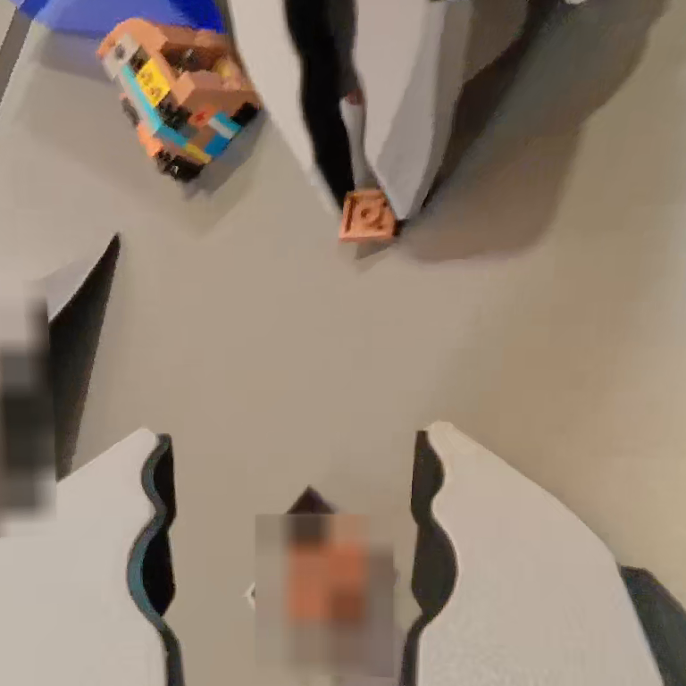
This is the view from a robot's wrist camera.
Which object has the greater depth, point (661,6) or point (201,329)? Point (201,329)
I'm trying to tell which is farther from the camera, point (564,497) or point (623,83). Point (623,83)
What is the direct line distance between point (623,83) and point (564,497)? 10.9 cm
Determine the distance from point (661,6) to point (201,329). 16.3 cm
